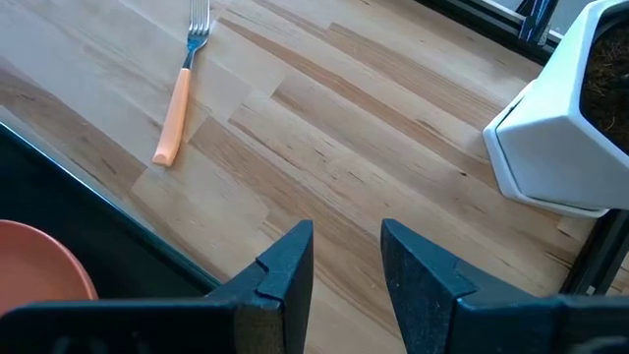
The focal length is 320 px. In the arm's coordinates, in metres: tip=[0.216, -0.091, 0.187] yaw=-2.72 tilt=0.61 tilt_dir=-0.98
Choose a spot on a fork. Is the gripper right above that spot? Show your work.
Fork: at (179, 98)
Spot straight below the gripper: (356, 246)
Error right in the picture ≈ -0.186 m
Error up in the picture ≈ 0.155 m
Picture right, in the arm's axes = (cos(yaw), sin(yaw)) = (cos(-2.72), sin(-2.72)) = (-0.912, -0.409)
Picture up, in the arm's axes = (-sin(yaw), cos(yaw)) = (0.409, -0.912)
Move = error right * picture right + error up * picture up = -0.186 * (-0.912, -0.409) + 0.155 * (0.409, -0.912) = (0.233, -0.065) m
Target = tip + move = (0.216, -0.091) + (0.233, -0.065) = (0.449, -0.156) m
Distance to move = sqrt(0.233^2 + (-0.065)^2) = 0.242 m
Lined up (within 0.02 m)? 0.242 >= 0.02, so no
